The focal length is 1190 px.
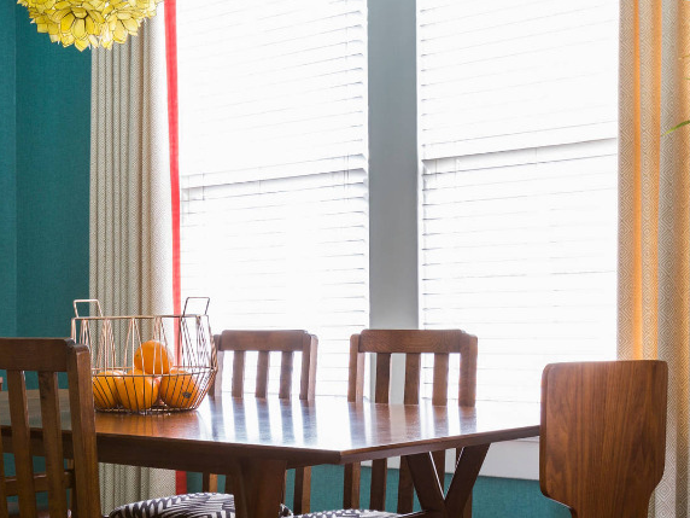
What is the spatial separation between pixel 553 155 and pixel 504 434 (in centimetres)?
168

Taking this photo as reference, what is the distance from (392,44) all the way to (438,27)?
6.4 inches

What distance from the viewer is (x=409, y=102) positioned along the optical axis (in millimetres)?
4025

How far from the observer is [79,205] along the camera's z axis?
4959mm

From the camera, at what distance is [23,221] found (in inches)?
203

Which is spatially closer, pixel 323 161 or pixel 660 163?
pixel 660 163

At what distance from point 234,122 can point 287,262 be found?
1.96 feet

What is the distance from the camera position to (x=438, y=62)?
3.99m

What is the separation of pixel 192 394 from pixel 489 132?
63.6 inches

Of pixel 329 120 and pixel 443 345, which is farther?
pixel 329 120

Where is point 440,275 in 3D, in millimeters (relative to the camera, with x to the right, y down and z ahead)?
(306, 59, 3947)

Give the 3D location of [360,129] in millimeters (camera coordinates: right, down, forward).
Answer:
(44, -440, 4186)

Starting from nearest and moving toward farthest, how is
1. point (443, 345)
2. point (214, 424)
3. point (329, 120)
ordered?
point (214, 424) < point (443, 345) < point (329, 120)

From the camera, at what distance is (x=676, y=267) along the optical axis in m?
3.34

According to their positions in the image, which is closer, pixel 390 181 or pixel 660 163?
pixel 660 163

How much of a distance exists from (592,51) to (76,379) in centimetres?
222

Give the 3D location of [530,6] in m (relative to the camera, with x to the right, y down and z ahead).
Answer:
(0.55, -0.76, 3.80)

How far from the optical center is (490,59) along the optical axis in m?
3.88

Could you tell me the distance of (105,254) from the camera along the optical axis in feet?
15.4

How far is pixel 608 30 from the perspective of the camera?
366 cm

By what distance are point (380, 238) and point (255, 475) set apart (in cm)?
200

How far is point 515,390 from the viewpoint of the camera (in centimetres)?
375

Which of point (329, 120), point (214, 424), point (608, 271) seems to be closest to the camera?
point (214, 424)
